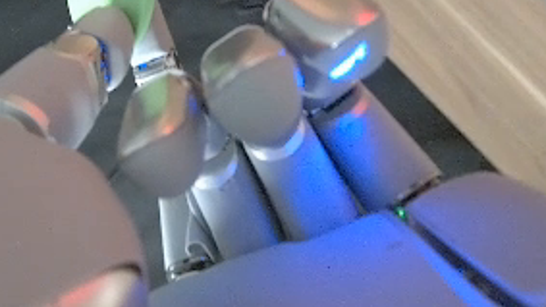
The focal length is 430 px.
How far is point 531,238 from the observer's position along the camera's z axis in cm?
7.1

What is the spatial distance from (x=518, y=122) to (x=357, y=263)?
490 millimetres

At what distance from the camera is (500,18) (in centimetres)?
38.5

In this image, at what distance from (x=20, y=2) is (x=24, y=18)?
2.0 centimetres

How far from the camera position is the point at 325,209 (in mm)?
95

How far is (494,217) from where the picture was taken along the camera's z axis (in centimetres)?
7.6

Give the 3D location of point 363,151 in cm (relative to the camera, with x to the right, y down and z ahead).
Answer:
(1.8, -0.1, 9.5)

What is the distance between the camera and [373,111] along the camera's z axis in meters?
0.097

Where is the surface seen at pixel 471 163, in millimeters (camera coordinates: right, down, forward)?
(263, 10, 647)

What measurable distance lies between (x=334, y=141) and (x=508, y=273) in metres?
0.040

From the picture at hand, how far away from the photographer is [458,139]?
2.113 ft

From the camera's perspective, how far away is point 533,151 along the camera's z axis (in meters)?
0.523

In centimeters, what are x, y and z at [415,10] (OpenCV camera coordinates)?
(13.9, -13.4, 46.2)

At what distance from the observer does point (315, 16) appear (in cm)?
8.3

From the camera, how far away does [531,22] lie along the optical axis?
0.365 metres
